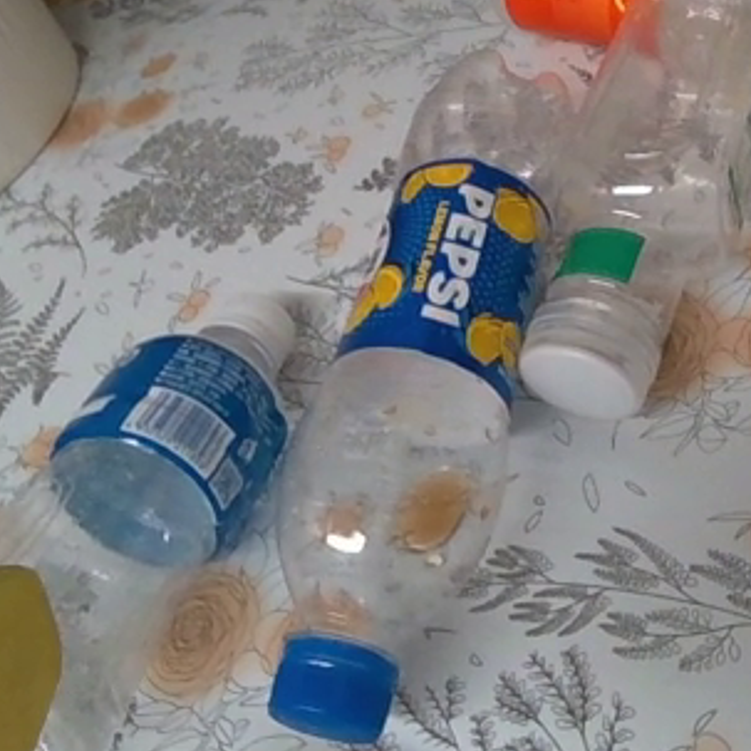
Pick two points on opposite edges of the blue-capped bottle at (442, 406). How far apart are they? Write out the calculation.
Actual span ~ 5.4 cm
Opposite edges: (328, 372), (506, 425)
Span in the image = sqrt((506 - 328)**2 + (425 - 372)**2) = 186 px
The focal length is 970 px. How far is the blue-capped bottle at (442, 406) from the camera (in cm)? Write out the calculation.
Depth = focal length * actual span / span in the image = 970 * 5.4 / 186 = 28.2 cm
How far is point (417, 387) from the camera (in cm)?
26.9
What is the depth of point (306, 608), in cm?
24.6
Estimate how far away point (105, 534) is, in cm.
26.7
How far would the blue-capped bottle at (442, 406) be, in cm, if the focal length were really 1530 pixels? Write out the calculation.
Depth = focal length * actual span / span in the image = 1530 * 5.4 / 186 = 44.4 cm
